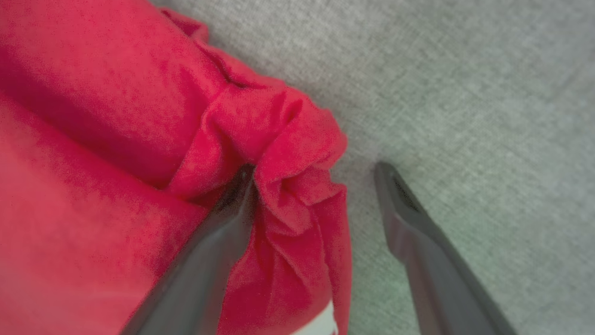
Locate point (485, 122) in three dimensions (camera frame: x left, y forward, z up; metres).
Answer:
(-0.064, 0.094, 0.015)

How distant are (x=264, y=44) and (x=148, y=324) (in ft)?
0.285

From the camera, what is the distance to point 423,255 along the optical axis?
0.070 meters

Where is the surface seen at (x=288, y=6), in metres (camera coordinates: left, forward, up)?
(0.003, 0.095, 0.054)

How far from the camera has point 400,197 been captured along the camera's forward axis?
0.085 metres

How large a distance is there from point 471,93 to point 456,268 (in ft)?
0.194

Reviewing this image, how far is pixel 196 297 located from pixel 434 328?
0.053 m

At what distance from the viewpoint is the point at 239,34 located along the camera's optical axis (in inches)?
3.98

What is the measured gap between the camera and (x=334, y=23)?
0.310 ft

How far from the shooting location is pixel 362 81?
9.6 centimetres

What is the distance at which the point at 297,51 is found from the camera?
0.326ft

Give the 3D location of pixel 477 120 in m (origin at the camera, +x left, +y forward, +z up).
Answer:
(-0.061, 0.095, 0.016)

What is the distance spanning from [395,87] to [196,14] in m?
0.074

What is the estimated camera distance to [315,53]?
98 millimetres

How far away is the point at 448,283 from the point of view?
62mm

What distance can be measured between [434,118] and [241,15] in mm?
75

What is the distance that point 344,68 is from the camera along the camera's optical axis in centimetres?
9.7
